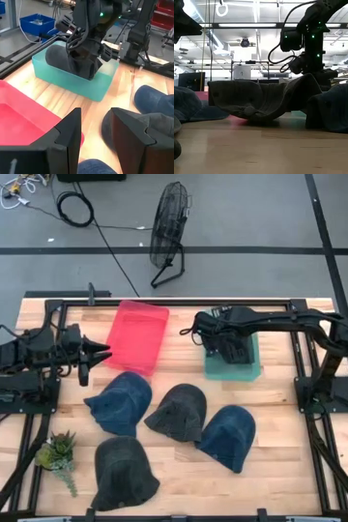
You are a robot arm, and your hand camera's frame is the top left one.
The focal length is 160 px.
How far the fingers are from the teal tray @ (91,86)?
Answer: 345 mm
